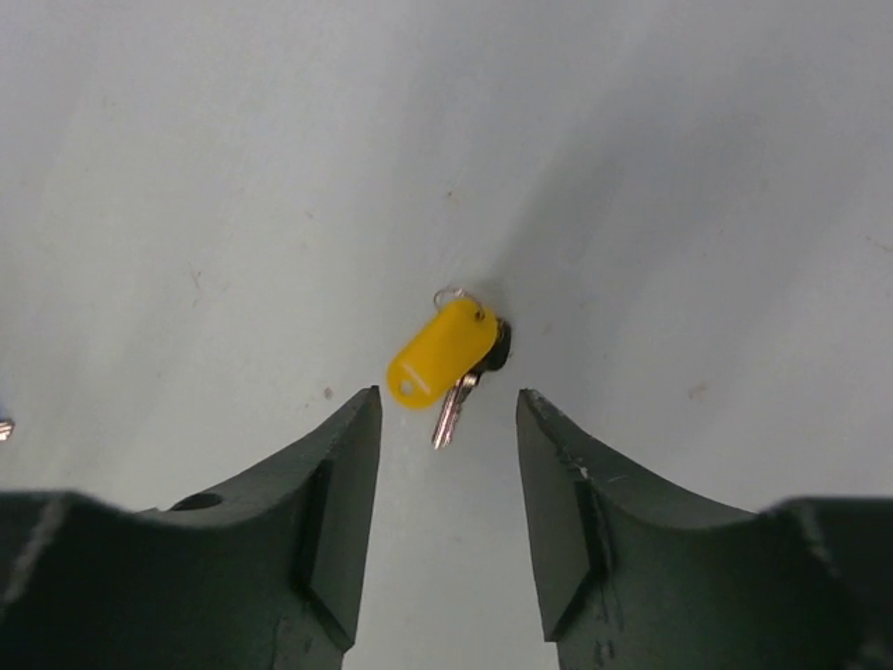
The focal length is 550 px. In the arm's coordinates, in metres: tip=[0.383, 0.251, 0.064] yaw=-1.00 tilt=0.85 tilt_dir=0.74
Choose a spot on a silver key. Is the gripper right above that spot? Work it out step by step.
Silver key: at (466, 384)
Going straight down, the gripper lands at: (473, 380)
Gap right in the picture ≈ -0.002 m
Gap up in the picture ≈ -0.001 m
Picture right, in the arm's axes = (cos(yaw), sin(yaw)) = (cos(-1.00), sin(-1.00)) = (0.540, -0.841)
Picture up, in the arm's axes = (-sin(yaw), cos(yaw)) = (0.841, 0.540)
Move = gap right × picture right + gap up × picture up = -0.002 × (0.540, -0.841) + (-0.001) × (0.841, 0.540) = (-0.002, 0.001) m
New position = tip + move = (0.383, 0.251) + (-0.002, 0.001) = (0.381, 0.252) m
Length of the move = √((-0.002)² + 0.001²) = 0.002 m
Lined up (within 0.02 m)? 0.002 < 0.02, so yes
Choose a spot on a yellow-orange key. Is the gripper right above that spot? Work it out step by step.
Yellow-orange key: at (456, 338)
Going straight down, the gripper lands at: (473, 380)
Gap right in the picture ≈ -0.003 m
Gap up in the picture ≈ 0.015 m
Picture right, in the arm's axes = (cos(yaw), sin(yaw)) = (cos(-1.00), sin(-1.00)) = (0.540, -0.841)
Picture up, in the arm's axes = (-sin(yaw), cos(yaw)) = (0.841, 0.540)
Move = gap right × picture right + gap up × picture up = -0.003 × (0.540, -0.841) + 0.015 × (0.841, 0.540) = (0.011, 0.011) m
New position = tip + move = (0.383, 0.251) + (0.011, 0.011) = (0.394, 0.262) m
Length of the move = √(0.011² + 0.011²) = 0.016 m
Lined up (within 0.02 m)? 0.016 < 0.02, so yes
